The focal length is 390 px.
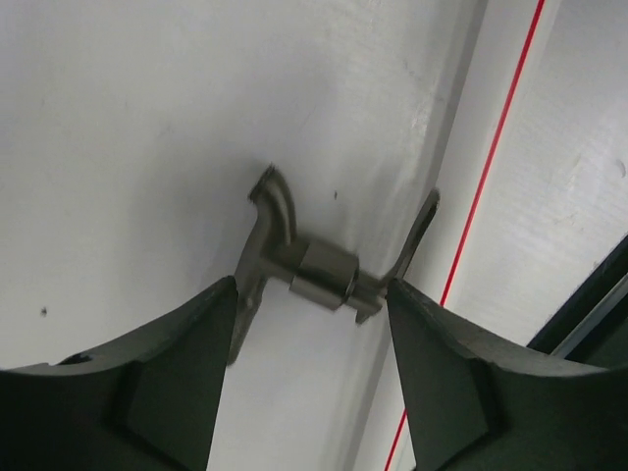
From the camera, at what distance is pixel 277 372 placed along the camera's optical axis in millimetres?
216

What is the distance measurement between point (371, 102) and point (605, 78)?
10.1cm

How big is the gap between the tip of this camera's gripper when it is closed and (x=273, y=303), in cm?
5.5

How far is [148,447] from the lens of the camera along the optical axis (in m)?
0.07

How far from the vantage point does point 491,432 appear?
6.3 cm

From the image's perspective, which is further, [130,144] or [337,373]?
[337,373]

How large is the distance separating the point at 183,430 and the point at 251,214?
10.6 cm

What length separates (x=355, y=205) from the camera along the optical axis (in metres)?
0.18

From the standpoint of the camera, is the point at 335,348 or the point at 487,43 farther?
the point at 335,348

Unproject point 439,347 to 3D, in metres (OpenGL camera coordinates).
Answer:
(0.028, -0.024, -0.088)

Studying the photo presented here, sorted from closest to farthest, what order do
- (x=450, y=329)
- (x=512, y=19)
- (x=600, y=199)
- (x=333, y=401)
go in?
(x=450, y=329), (x=512, y=19), (x=600, y=199), (x=333, y=401)

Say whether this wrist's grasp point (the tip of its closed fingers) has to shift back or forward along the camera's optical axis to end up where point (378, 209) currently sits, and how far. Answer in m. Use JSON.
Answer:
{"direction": "forward", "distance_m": 0.032}

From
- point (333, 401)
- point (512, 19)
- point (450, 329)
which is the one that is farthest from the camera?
point (333, 401)

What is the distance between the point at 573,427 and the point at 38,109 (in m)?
0.20

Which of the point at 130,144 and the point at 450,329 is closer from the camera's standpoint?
the point at 450,329

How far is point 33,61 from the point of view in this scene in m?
0.15

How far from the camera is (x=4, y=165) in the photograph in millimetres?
167

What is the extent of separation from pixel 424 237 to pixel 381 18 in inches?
3.83

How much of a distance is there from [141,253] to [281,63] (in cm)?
10.9

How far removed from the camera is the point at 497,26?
0.504ft

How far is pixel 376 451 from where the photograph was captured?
24.4 centimetres

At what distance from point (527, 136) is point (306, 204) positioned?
10.4cm

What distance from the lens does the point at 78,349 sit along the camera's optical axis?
205mm

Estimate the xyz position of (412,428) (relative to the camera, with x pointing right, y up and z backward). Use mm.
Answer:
(28, -54, -111)

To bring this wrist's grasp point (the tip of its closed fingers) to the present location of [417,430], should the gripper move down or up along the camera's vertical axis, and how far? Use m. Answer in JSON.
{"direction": "down", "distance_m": 0.035}

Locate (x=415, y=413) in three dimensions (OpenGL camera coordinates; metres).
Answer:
(0.028, -0.048, -0.108)

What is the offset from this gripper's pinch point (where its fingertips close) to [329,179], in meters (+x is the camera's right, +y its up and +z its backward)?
(0.007, 0.045, -0.026)
